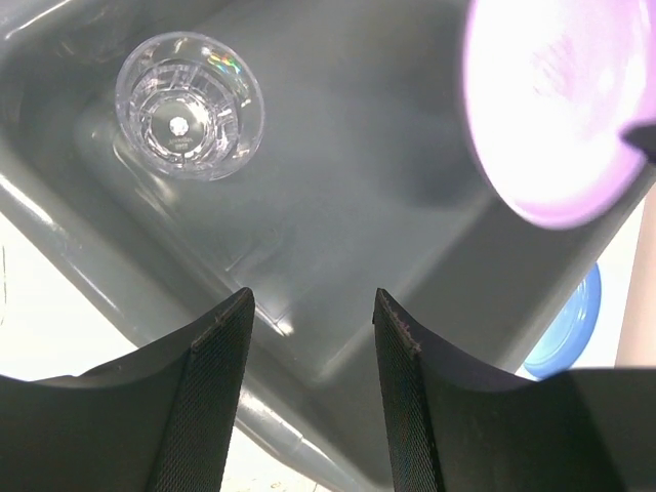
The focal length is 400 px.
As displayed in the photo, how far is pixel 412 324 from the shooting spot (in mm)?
107

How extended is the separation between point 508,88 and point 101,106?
0.895ft

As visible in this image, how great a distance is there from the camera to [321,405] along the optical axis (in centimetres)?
34.7

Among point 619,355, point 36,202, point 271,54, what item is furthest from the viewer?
point 619,355

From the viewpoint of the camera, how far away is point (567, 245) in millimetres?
380

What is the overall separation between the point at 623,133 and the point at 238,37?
11.92 inches

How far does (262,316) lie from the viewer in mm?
364

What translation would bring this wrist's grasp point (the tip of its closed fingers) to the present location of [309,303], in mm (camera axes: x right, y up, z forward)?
(-12, -35, 236)

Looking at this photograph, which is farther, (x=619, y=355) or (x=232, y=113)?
(x=619, y=355)

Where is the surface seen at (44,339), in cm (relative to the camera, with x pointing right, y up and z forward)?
(-20.7, -6.6, 29.1)

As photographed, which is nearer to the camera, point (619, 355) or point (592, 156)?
point (592, 156)

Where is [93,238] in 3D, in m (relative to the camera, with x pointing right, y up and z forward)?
(-0.102, 0.005, 0.174)

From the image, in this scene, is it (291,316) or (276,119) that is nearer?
(276,119)

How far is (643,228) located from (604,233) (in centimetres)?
41.9

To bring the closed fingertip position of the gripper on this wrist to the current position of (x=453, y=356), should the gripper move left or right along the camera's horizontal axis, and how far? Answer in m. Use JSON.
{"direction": "right", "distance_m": 0.033}

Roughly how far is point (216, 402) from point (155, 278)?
115 millimetres

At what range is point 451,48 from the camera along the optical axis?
419 millimetres

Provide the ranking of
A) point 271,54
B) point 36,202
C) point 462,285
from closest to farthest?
point 36,202 → point 271,54 → point 462,285

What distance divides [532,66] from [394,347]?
0.771ft

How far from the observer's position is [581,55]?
0.878 feet

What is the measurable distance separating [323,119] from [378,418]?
0.27 meters

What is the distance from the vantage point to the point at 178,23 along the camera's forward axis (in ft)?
0.89

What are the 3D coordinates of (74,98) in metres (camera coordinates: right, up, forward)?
(-0.164, 0.098, 0.258)

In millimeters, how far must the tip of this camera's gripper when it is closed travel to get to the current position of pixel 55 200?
114

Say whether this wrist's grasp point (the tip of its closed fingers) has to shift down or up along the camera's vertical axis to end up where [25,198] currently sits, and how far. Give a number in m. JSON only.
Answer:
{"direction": "up", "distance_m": 0.037}

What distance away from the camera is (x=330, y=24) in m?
0.35

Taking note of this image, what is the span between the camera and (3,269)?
10.75 inches
